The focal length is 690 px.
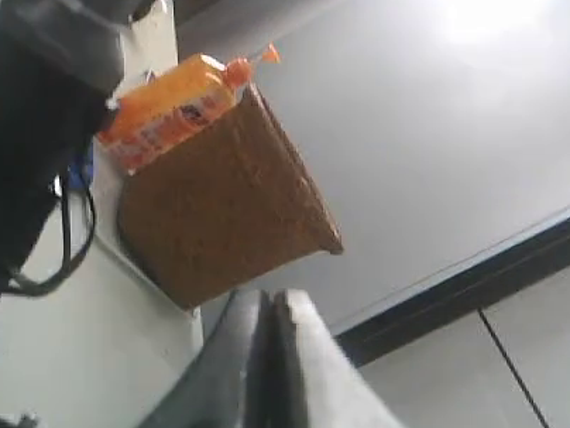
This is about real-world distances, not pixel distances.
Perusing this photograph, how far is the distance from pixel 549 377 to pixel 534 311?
0.15 m

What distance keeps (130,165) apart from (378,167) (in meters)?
0.84

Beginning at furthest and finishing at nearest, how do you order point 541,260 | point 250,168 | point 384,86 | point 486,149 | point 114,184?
1. point 384,86
2. point 486,149
3. point 541,260
4. point 114,184
5. point 250,168

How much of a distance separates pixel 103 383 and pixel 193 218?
0.27 m

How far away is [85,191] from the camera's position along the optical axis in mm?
823

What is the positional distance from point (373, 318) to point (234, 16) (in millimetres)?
1392

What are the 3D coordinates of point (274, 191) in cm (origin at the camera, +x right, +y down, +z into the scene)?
(-1.4, -3.0, 90.6)

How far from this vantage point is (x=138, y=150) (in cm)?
100.7

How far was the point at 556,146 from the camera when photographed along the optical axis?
155.7 centimetres

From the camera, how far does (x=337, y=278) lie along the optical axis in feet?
5.22

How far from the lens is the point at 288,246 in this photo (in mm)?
952

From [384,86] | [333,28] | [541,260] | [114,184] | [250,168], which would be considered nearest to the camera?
[250,168]

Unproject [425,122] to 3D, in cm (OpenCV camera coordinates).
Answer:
(35.5, -23.3, 175.5)

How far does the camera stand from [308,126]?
192.8 centimetres

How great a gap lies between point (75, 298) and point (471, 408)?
2.870 feet

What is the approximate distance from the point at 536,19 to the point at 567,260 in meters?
0.67

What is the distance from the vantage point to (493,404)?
4.375ft

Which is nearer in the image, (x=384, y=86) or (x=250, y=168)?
(x=250, y=168)

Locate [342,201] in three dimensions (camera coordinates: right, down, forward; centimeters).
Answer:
(14.0, -3.2, 171.2)

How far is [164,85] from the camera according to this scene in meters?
1.00

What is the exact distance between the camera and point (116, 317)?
809mm

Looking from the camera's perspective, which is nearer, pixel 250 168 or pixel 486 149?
pixel 250 168

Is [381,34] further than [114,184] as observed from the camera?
Yes
